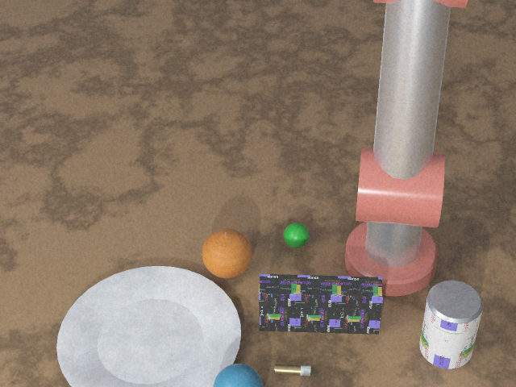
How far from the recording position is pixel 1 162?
1.60 meters

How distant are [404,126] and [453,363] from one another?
0.33m

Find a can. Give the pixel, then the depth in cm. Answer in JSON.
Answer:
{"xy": [451, 324], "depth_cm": 119.2}

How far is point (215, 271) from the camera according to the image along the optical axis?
135.8cm

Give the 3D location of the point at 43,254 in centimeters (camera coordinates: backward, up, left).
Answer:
(-143.6, -9.6, 34.0)

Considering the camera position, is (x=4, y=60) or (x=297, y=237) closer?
(x=297, y=237)

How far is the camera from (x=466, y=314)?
1.19 meters

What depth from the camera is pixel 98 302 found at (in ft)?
4.42

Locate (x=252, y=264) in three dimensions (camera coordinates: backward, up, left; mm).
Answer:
(-1412, -110, 8)

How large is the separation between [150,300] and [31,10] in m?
0.88

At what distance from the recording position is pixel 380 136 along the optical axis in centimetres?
123.7

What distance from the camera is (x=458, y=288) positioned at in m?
1.23

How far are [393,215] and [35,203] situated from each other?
24.29 inches

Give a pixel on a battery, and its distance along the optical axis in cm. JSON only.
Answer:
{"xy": [293, 369], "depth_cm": 125.2}

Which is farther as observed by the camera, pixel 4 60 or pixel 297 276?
pixel 4 60

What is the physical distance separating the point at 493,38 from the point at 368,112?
1.180 ft

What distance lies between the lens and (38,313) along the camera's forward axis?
135.0 centimetres

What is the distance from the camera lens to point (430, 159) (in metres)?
1.25
